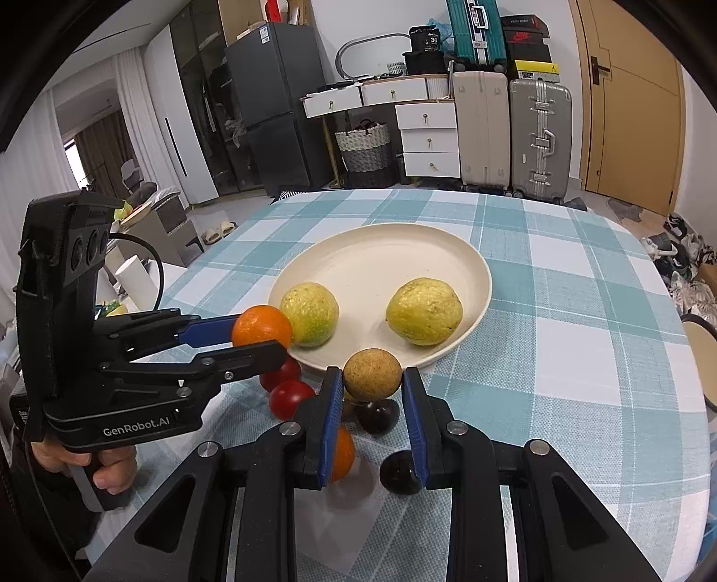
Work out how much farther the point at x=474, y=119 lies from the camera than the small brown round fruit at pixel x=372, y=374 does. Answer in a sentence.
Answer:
My estimate is 113 cm.
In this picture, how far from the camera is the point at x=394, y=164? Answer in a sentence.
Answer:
I'd say 179 cm.
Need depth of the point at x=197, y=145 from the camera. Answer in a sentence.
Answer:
That's 208 cm.
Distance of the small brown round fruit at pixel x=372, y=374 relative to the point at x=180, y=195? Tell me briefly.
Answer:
Somewhere around 376 cm.
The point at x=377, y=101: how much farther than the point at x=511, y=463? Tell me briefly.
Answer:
Looks like 128 cm.
